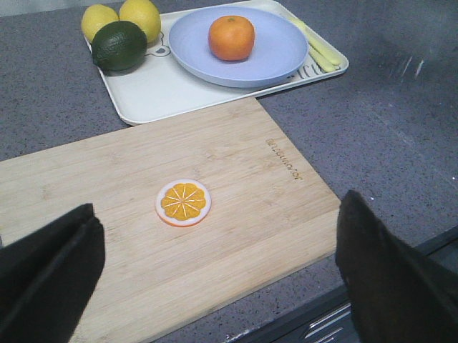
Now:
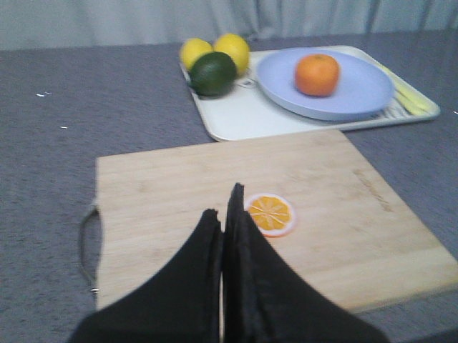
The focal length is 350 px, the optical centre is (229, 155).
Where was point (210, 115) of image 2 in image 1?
[120, 95]
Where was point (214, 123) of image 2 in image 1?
[124, 105]
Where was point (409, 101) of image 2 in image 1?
[323, 57]
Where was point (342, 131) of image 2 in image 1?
[257, 97]
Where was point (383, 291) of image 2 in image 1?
[291, 261]
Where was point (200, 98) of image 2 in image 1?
[107, 74]
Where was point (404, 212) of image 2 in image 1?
[312, 179]
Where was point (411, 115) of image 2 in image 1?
[324, 72]
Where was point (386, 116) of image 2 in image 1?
[301, 75]
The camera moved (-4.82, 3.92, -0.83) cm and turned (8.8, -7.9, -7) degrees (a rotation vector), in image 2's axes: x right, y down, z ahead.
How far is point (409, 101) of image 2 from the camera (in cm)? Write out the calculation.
Same point in image 1: (323, 57)
Lens distortion: small
With the camera's turn undone = (323, 57) rotated by (-8.8, 7.9, 7) degrees = (382, 125)
Disparity in x = 382 − 409 = -27 px
Pixels from centre = 382 − 229 = 153 px
Depth = (focal length × move right − pixels from centre × move ahead) ÷ disparity = (350 × (-4.82) − 153 × (-0.83)) ÷ (-27) = (-1687 − (-126.99)) ÷ (-27) = -1560.01 ÷ (-27) = 57.8 cm
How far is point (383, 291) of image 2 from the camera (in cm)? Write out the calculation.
Same point in image 1: (291, 261)
Lens distortion: small
With the camera's turn undone = (291, 261) rotated by (-8.8, 7.9, 7) degrees = (330, 339)
Disparity in x = 330 − 383 = -53 px
Pixels from centre = 330 − 229 = 101 px
Depth = (focal length × move right − pixels from centre × move ahead) ÷ disparity = (350 × (-4.82) − 101 × (-0.83)) ÷ (-53) = (-1687 − (-83.83)) ÷ (-53) = -1603.17 ÷ (-53) = 30.2 cm
